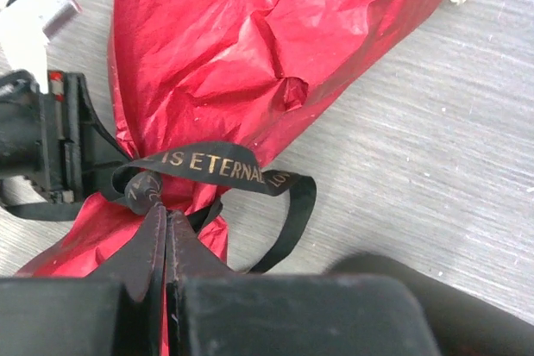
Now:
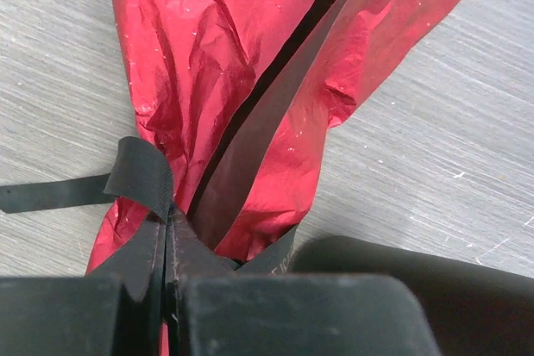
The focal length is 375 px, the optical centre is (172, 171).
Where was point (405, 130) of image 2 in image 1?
[458, 139]
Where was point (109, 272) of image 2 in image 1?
on the gripper
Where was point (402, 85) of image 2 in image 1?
[456, 89]
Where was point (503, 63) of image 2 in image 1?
out of view
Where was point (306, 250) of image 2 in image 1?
[336, 267]
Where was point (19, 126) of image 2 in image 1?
hidden
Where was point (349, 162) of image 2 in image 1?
[388, 176]
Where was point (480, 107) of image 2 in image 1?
out of view
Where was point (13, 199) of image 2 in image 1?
[65, 215]
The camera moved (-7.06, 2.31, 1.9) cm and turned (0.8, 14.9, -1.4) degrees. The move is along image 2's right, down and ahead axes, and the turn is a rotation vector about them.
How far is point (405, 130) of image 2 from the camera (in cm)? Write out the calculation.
Same point in image 1: (458, 139)
Lens distortion: small
Without the rotation = (458, 139) rotated by (-0.8, -14.9, 1.4) degrees = (327, 153)
Shift in x = 327 − 405 = -78 px
Pixels from centre = 327 − 172 = 155 px
Depth = (focal length × move right − pixels from centre × move ahead) ÷ shift = (375 × (-7.06) − 155 × 1.9) ÷ (-78) = (-2647.5 − 294.5) ÷ (-78) = -2942 ÷ (-78) = 37.7 cm
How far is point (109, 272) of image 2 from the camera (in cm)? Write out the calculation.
Same point in image 1: it moves with the camera, so can't triangulate
Estimated depth ≈ 8.2 cm
